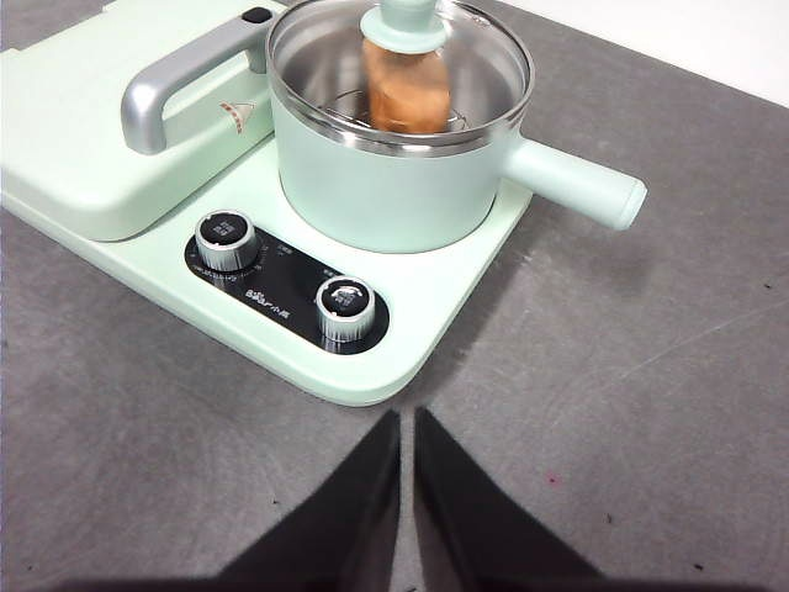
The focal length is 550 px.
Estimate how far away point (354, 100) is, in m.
0.369
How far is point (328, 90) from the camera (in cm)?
35.7
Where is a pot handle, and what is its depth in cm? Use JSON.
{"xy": [609, 196], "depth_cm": 31.7}
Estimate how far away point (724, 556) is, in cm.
31.7
